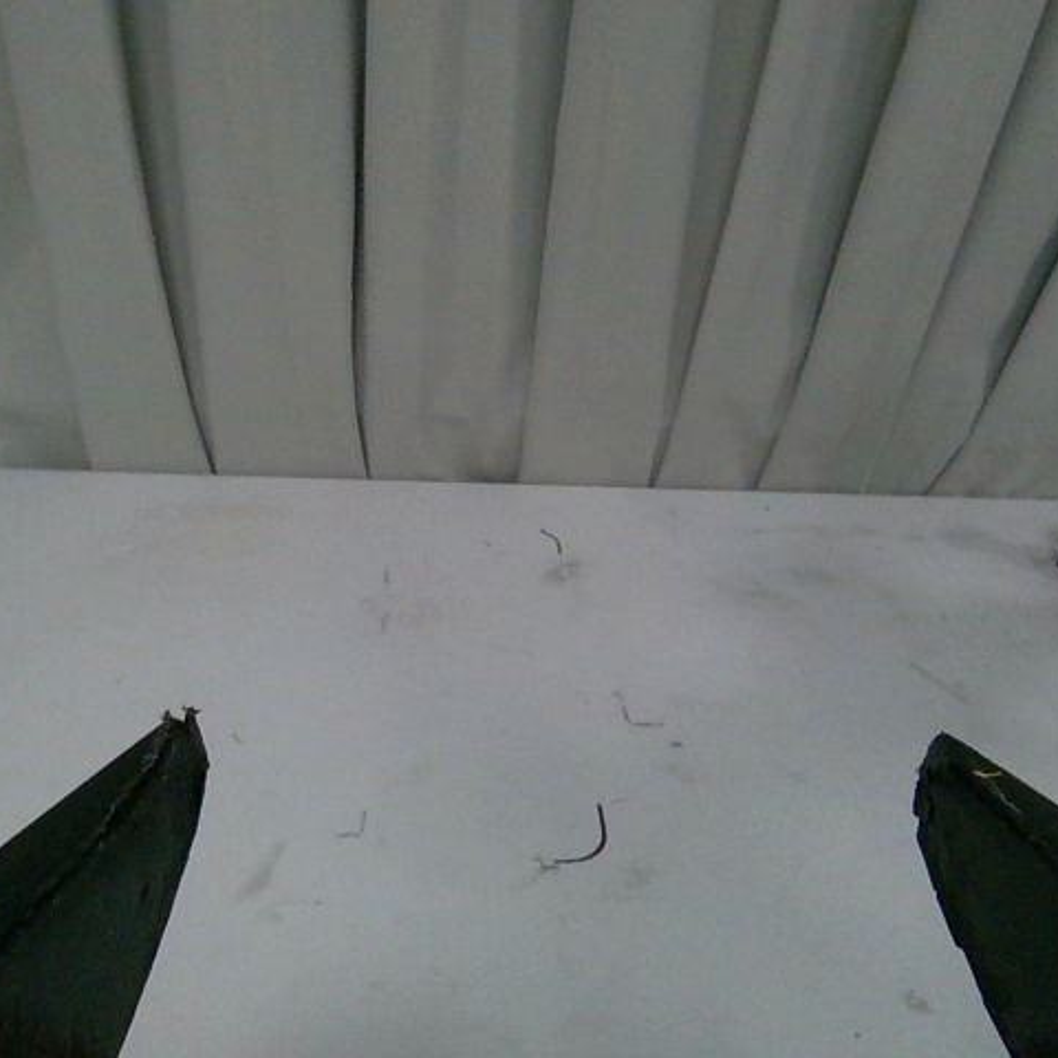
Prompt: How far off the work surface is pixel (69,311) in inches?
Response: It's 5.6 in up.

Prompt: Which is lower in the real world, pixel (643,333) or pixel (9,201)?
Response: It's pixel (643,333).

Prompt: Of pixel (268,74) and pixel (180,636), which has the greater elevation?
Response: Pixel (268,74) is higher.

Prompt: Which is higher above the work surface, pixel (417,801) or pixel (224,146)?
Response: It's pixel (224,146).

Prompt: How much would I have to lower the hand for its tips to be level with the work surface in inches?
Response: The tips are 10.2 in up.

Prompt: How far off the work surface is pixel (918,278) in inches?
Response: Its height is 7.4 in.

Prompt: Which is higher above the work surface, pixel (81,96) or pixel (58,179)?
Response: Pixel (81,96) is higher.

